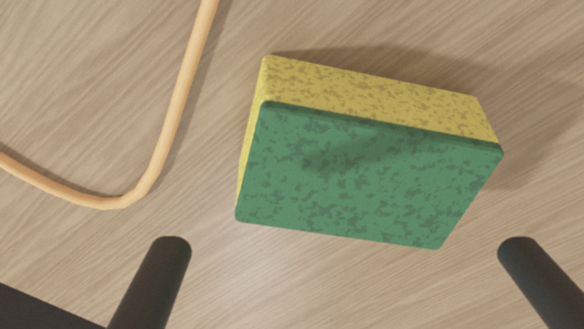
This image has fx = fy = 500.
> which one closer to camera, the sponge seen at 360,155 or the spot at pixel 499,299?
the sponge seen at 360,155
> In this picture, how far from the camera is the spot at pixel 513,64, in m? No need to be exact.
Somewhere near 0.20 metres.
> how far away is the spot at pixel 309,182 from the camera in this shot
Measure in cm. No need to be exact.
The camera is 19 centimetres from the spot at pixel 309,182.
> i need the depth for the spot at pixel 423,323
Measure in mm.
It's roughly 330 millimetres from the lens.
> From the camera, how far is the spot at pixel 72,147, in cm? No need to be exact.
22 centimetres, roughly.
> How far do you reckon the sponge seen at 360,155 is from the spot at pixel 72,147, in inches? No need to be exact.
My estimate is 5 inches.
